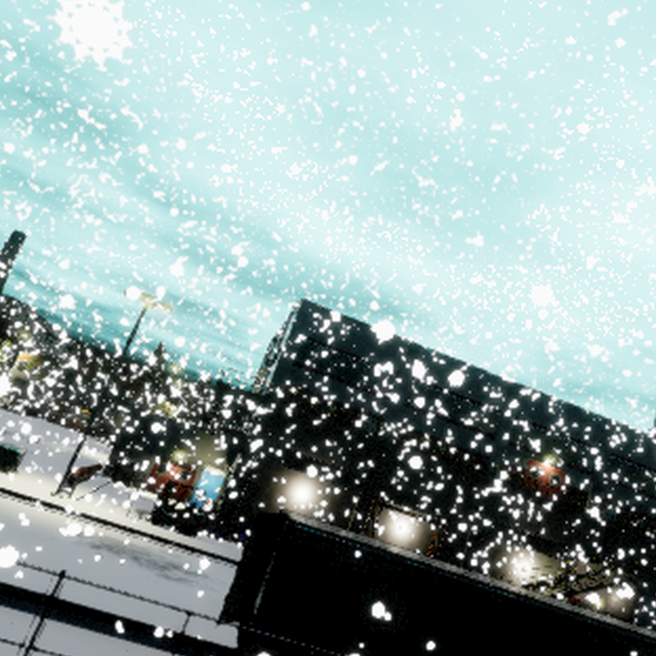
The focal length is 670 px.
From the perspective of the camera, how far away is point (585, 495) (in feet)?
156

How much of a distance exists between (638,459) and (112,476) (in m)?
37.8

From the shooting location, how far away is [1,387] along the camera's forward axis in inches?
194

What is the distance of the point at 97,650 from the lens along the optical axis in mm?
16708

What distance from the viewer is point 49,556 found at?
2317cm

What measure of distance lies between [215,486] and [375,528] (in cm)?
1263

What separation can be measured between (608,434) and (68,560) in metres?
38.2

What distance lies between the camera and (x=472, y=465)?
43020mm

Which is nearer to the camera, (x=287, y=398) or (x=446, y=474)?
(x=287, y=398)

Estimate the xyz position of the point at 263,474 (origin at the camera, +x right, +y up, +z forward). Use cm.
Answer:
(-360, -912, 4422)

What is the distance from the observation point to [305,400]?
149ft

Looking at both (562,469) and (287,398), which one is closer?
(287,398)

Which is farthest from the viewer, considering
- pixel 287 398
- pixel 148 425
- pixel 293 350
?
pixel 148 425

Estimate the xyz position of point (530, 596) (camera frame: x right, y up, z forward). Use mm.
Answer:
(5109, -6575, 16688)

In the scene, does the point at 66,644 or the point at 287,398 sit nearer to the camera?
the point at 66,644

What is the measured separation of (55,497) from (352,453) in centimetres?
1835

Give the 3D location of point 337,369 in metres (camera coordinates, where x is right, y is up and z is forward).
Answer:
(1.02, -2.75, 46.07)

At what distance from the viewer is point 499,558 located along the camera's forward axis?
4586cm

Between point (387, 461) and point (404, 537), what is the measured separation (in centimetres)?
489

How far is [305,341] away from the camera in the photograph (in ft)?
151

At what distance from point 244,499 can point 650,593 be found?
24772 mm

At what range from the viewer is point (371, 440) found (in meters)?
42.3

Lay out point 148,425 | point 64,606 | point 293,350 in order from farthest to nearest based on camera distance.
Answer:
point 148,425 → point 293,350 → point 64,606
